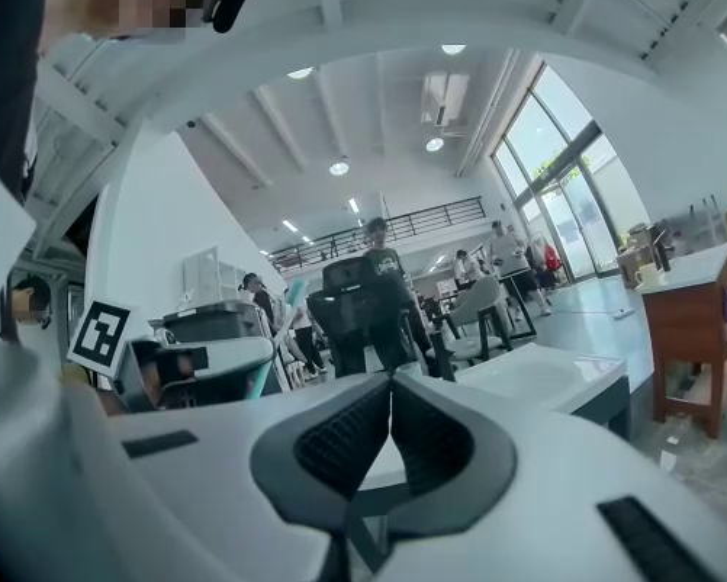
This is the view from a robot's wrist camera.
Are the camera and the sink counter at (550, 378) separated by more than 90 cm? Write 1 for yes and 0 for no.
0
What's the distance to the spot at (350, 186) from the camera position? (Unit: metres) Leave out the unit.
6.250
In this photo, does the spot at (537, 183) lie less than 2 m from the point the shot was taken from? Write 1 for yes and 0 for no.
0
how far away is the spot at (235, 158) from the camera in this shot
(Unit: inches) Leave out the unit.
196.6
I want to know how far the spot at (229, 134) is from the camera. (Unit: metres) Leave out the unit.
4.364
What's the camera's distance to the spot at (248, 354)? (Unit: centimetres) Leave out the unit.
19.0
